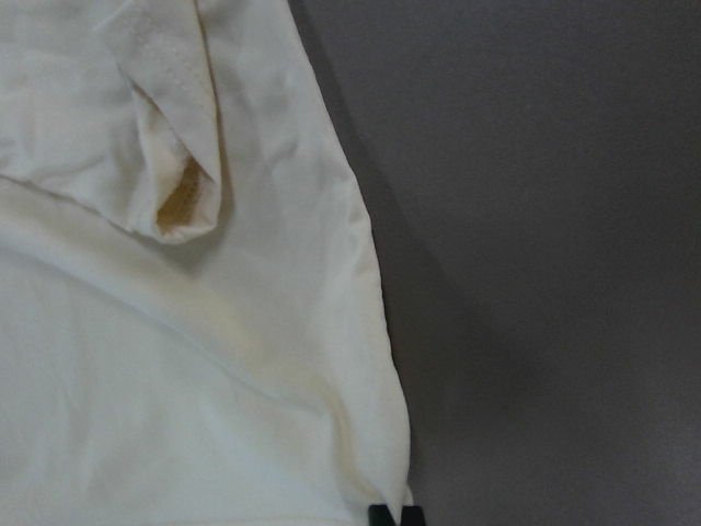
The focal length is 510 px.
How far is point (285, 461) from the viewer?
0.202 metres

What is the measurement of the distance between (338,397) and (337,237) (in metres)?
0.060

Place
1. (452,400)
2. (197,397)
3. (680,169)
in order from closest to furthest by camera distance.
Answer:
(680,169)
(452,400)
(197,397)

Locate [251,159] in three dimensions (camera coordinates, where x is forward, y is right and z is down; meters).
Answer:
(0.191, -0.038, -0.039)

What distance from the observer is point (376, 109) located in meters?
0.181

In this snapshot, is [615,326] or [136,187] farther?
[136,187]

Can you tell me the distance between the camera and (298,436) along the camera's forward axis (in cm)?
20.0

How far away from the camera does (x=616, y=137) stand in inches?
6.54

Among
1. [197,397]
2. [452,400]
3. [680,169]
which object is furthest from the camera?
[197,397]

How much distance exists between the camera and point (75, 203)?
8.23 inches

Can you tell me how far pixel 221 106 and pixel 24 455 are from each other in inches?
7.47

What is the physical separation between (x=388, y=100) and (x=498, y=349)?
0.098 m

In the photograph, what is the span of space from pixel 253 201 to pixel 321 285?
0.041m

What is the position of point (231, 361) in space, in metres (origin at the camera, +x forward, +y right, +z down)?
(0.198, -0.047, 0.039)

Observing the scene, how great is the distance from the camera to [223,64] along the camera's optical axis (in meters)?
0.186

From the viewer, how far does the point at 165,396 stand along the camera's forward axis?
0.216 m

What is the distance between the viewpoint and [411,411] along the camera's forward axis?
0.637 ft

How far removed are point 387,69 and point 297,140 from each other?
0.041 metres

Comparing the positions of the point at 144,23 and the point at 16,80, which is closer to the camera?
the point at 144,23

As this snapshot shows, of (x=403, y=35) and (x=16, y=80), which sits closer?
(x=403, y=35)

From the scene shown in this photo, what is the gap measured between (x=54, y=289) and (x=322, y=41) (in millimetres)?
155

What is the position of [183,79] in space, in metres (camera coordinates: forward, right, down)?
(0.181, -0.060, -0.065)

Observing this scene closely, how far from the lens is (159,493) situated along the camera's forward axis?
224 mm
